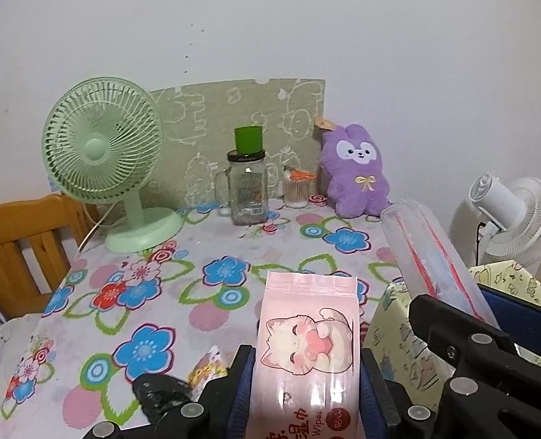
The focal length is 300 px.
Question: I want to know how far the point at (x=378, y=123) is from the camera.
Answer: approx. 686mm

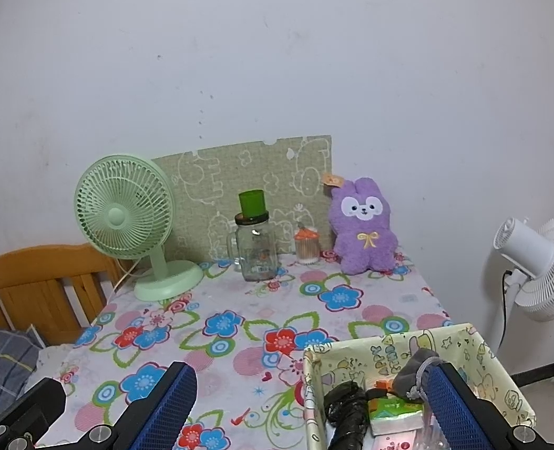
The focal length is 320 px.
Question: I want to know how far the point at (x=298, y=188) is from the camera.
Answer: approx. 769mm

